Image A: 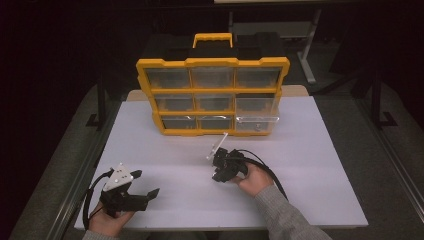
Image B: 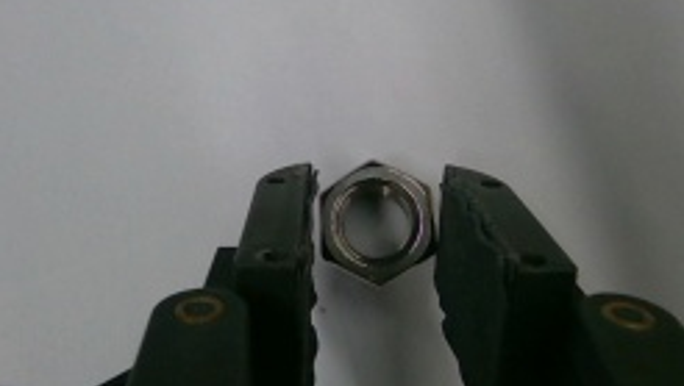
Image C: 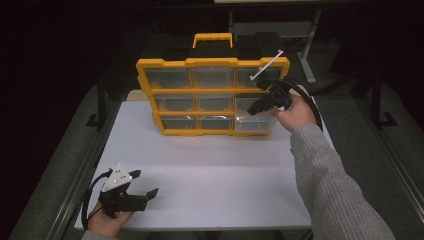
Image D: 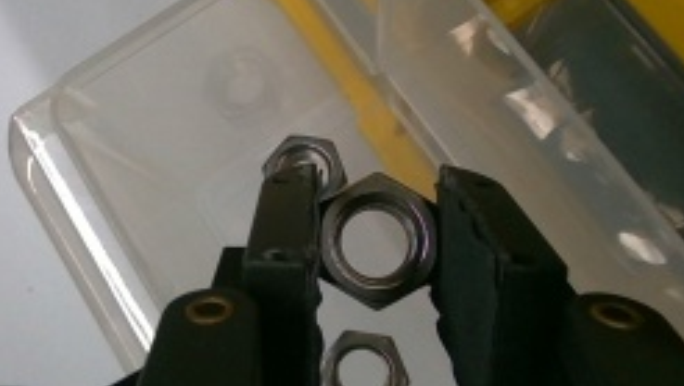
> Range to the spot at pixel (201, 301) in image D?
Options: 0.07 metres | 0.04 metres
0.07 metres
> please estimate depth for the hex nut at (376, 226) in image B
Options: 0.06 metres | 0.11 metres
0.11 metres
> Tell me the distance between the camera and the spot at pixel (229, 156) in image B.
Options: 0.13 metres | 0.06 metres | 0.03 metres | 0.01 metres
0.13 metres
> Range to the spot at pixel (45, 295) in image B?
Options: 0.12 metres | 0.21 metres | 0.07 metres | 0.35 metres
0.12 metres
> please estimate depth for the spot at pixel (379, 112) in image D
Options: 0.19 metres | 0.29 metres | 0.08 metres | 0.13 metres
0.29 metres
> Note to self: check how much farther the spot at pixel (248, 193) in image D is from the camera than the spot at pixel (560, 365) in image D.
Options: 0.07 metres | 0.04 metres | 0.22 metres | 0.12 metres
0.22 metres
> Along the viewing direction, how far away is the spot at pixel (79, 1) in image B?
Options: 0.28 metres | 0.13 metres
0.13 metres
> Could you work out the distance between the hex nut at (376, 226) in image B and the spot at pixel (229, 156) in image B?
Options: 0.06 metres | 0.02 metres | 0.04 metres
0.04 metres
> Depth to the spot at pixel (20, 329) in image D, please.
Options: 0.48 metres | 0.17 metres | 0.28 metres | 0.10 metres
0.28 metres
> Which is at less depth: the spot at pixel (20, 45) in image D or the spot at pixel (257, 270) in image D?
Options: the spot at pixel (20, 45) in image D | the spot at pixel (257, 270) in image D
the spot at pixel (257, 270) in image D
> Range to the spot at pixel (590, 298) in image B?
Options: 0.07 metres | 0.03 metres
0.07 metres
